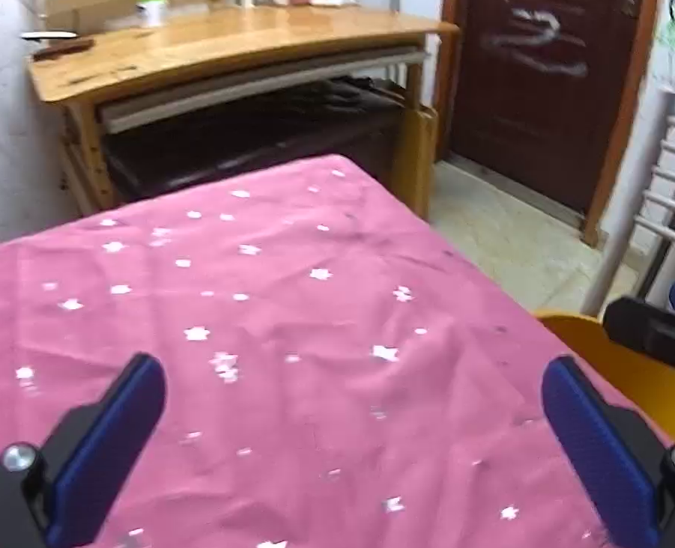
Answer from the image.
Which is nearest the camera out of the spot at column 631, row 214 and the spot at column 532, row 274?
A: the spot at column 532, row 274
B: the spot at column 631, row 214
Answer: B: the spot at column 631, row 214
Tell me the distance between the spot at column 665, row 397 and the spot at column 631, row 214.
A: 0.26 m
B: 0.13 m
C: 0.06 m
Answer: A: 0.26 m
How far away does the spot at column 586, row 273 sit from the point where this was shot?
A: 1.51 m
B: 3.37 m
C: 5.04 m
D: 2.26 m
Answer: A: 1.51 m
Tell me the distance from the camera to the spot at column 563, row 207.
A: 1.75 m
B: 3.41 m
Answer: A: 1.75 m
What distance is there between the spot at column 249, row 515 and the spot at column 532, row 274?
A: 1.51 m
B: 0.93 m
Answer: A: 1.51 m
